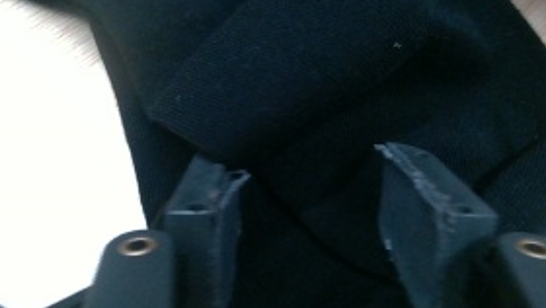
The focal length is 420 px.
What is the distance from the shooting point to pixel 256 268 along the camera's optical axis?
3.59 inches

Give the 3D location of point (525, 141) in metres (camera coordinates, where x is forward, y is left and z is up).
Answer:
(0.103, -0.061, 0.003)

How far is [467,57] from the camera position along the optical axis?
105 mm

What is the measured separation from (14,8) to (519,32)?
164mm

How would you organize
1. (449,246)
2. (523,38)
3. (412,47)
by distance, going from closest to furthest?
(449,246) < (412,47) < (523,38)

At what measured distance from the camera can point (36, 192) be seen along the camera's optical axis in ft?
0.386

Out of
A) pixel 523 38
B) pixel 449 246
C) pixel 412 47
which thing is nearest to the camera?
pixel 449 246

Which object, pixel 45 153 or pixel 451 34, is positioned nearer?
pixel 451 34

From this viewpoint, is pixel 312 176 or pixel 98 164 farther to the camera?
pixel 98 164

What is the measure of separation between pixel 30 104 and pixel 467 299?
0.425 feet

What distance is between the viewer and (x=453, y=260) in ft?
0.232

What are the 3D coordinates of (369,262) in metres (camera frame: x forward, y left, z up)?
(0.092, -0.021, -0.023)

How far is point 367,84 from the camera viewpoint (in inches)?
3.81

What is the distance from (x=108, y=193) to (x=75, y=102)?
1.33 inches

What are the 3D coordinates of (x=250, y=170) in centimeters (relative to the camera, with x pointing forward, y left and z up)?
(9.9, 0.5, -0.4)

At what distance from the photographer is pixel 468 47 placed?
104mm

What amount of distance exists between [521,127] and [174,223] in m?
0.087

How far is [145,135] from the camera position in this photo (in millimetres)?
116

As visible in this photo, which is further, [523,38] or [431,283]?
[523,38]

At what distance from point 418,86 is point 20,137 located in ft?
0.375

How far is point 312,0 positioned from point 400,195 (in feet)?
0.153

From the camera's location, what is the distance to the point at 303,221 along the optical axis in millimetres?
97

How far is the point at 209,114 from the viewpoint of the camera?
3.76 inches
